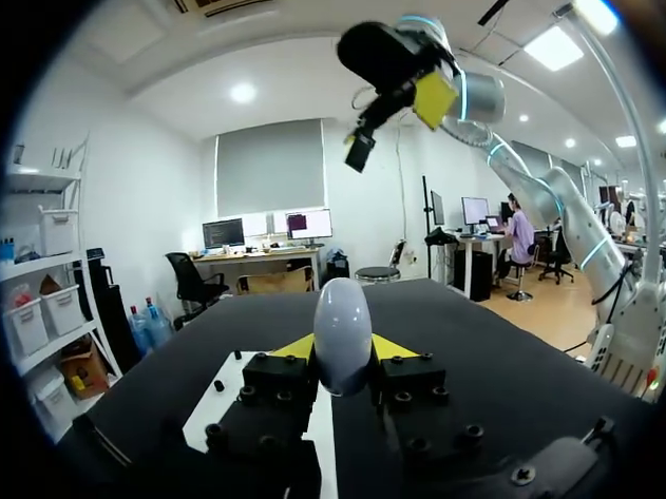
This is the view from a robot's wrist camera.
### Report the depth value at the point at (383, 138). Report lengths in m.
The camera is 2.824m from the point at (383, 138).

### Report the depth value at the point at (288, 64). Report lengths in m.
The camera is 1.521m from the point at (288, 64).

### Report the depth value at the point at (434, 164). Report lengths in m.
The camera is 2.774m from the point at (434, 164).

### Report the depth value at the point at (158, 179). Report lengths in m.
The camera is 1.895m from the point at (158, 179).

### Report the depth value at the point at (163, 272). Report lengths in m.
The camera is 1.965m from the point at (163, 272).

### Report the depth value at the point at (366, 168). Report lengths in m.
The camera is 2.867m from the point at (366, 168).

